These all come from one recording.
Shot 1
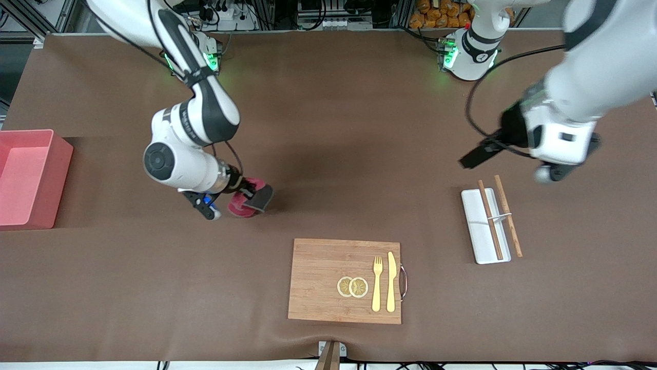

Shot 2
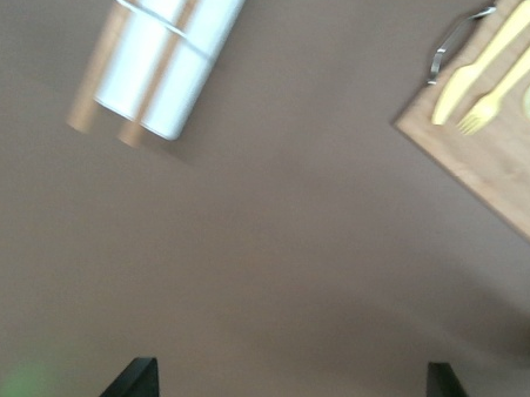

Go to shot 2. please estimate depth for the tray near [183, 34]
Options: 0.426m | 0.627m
0.426m

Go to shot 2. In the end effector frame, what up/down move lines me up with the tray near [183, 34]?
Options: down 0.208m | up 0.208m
up 0.208m

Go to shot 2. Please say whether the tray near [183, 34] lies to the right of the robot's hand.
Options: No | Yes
No

